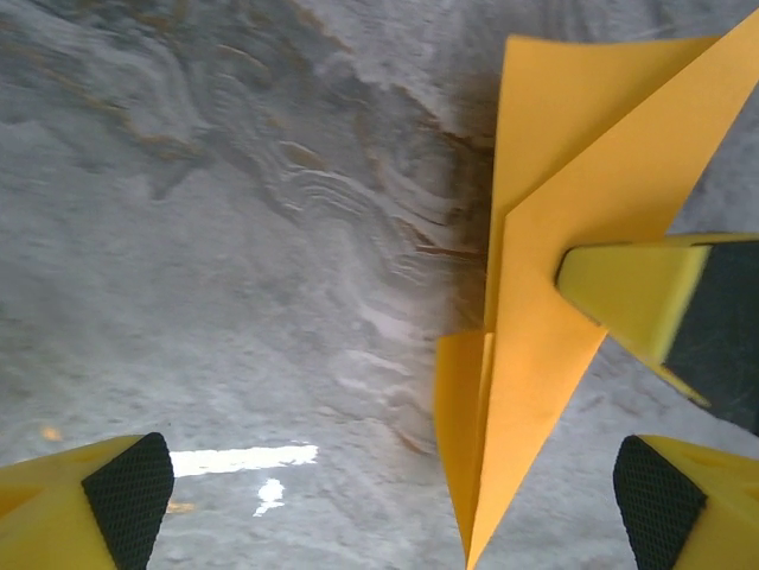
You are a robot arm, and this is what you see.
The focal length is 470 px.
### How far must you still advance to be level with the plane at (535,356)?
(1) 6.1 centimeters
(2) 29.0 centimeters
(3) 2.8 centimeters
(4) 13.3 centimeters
1

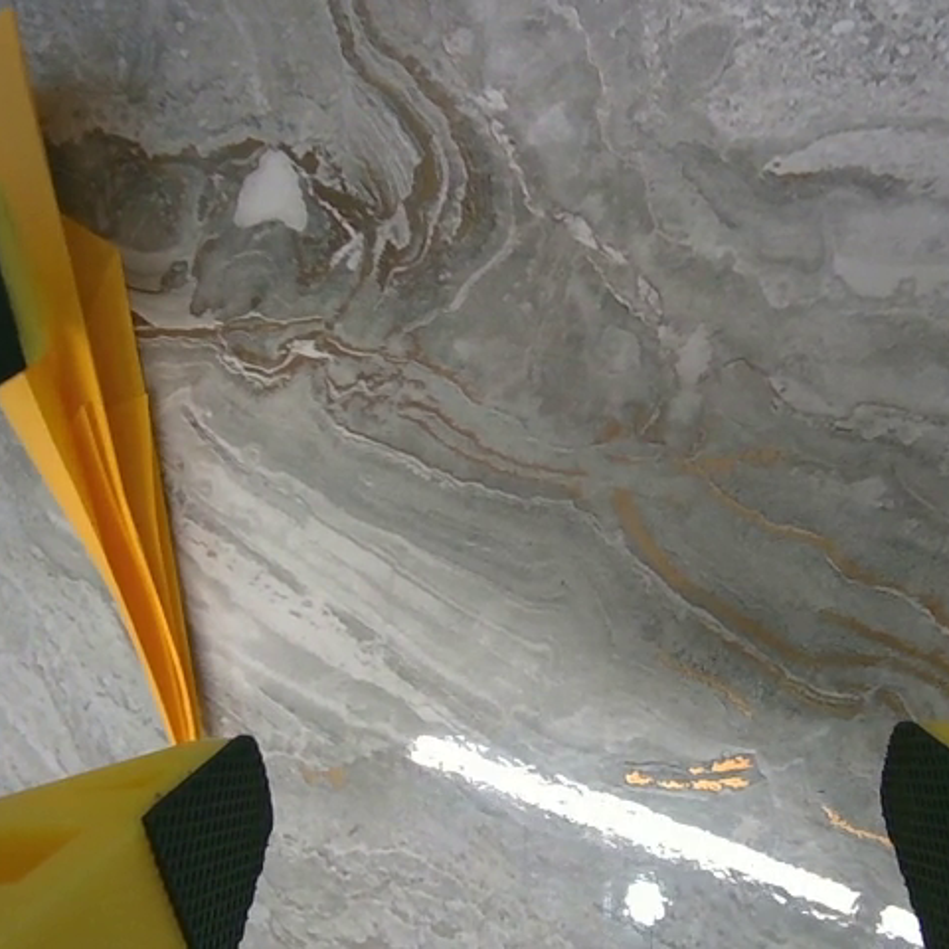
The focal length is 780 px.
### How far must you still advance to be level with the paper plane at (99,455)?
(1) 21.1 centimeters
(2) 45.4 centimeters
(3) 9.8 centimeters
3

